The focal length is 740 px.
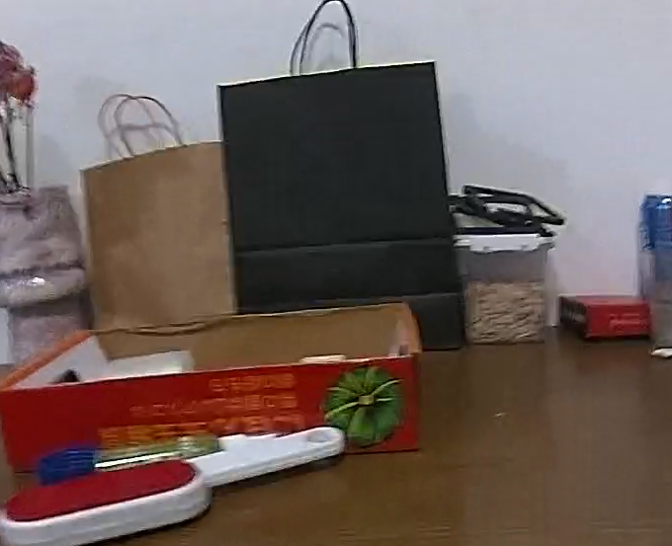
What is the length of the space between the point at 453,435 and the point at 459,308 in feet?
0.984

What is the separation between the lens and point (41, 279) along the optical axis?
2.928ft

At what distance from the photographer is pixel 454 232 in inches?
32.39

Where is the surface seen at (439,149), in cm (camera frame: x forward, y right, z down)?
(81.6, 11.6, -14.1)

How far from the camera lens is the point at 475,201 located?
2.720 feet

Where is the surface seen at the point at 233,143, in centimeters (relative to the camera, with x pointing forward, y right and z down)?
(85.3, -11.6, -15.4)

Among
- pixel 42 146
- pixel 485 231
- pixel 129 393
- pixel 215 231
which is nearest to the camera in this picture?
pixel 129 393

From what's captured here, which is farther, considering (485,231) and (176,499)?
(485,231)

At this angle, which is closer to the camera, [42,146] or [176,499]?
[176,499]

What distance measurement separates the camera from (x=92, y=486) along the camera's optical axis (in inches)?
16.74

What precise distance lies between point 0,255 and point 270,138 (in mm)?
377

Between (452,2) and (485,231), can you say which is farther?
(452,2)

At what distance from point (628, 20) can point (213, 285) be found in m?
0.639

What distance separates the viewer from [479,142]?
922 millimetres

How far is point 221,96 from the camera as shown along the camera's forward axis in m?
0.851

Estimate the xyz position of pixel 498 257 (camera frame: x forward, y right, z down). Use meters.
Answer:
(0.839, 0.187, -0.023)

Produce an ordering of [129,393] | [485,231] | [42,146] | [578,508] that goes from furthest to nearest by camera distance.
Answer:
[42,146] → [485,231] → [129,393] → [578,508]

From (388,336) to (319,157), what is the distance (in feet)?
0.756

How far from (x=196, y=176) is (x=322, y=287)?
21.7 cm

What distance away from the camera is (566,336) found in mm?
850

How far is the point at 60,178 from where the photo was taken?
3.257 feet

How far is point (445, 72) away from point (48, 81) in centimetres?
54.1

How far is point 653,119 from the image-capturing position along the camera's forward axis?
885 mm
